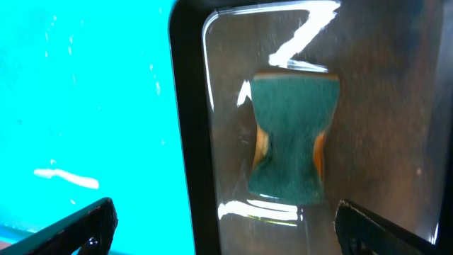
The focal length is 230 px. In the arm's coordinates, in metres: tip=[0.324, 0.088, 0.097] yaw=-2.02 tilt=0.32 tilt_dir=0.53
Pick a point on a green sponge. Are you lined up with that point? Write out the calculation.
Green sponge: pixel (294, 138)
Where the gripper would land: (255, 145)
Error right in the picture ≈ 0.027 m
Error up in the picture ≈ 0.011 m
Picture right, in the arm's axes = (cos(yaw), sin(yaw)) = (cos(-2.02), sin(-2.02)) = (-0.434, -0.901)
Picture up, in the arm's axes = (-sin(yaw), cos(yaw)) = (0.901, -0.434)
Move = error right × picture right + error up × picture up = 0.027 × (-0.434, -0.901) + 0.011 × (0.901, -0.434) = (-0.002, -0.029) m
New position = tip + move = (0.324, 0.088) + (-0.002, -0.029) = (0.322, 0.059) m
Distance to move = √((-0.002)² + (-0.029)²) = 0.029 m
Lined up (within 0.02 m)? 0.029 ≥ 0.02, so no
